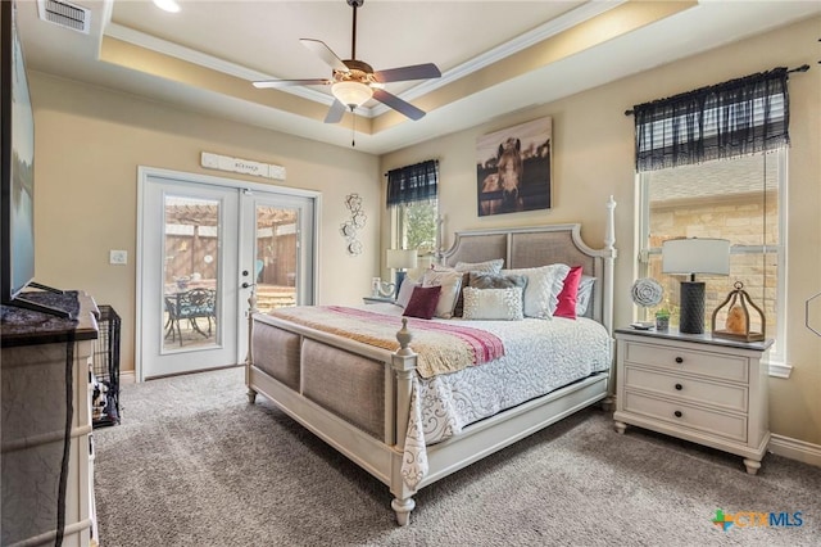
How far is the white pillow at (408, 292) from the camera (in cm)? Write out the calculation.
Edges: (413, 279), (397, 305)
Actual size ≈ 27.4 cm
Apparent size = sqrt((413 - 397)^2 + (305 - 279)^2) = 31 px
Focal length ≈ 400 px
Depth = focal length * actual size / apparent size = 400 * 27.4 / 31 = 353.5 cm
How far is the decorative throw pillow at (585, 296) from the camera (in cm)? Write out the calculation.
Edges: (589, 276), (579, 316)
Actual size ≈ 34.5 cm
Apparent size = sqrt((589 - 579)^2 + (316 - 276)^2) = 41 px
Depth = focal length * actual size / apparent size = 400 * 34.5 / 41 = 336.6 cm
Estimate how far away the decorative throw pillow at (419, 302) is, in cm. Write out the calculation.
Edges: (402, 315), (440, 286)
Actual size ≈ 37.2 cm
Apparent size = sqrt((440 - 402)^2 + (315 - 286)^2) = 48 px
Depth = focal length * actual size / apparent size = 400 * 37.2 / 48 = 310.0 cm
